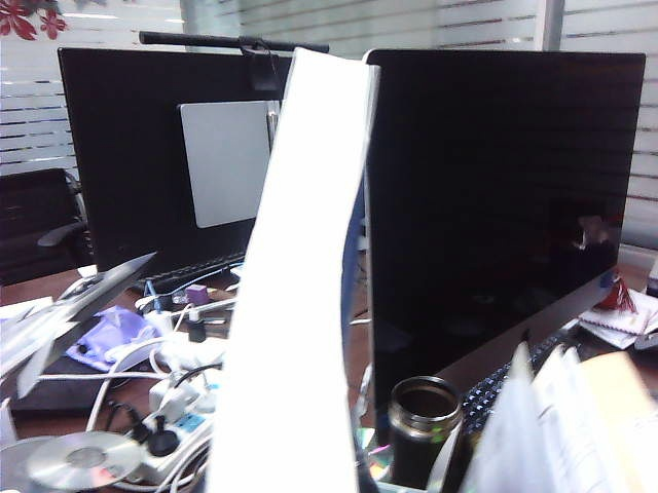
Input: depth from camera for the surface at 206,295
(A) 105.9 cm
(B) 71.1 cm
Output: (A)
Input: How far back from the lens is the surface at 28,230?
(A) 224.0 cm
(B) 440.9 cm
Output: (A)
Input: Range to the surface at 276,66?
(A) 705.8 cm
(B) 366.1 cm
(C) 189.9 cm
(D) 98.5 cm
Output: (D)
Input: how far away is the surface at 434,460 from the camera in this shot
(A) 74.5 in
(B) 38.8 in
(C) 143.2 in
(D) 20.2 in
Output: (D)
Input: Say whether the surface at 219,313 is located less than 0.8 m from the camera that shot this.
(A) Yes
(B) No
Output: (B)
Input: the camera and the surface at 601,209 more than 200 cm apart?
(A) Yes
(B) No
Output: (B)
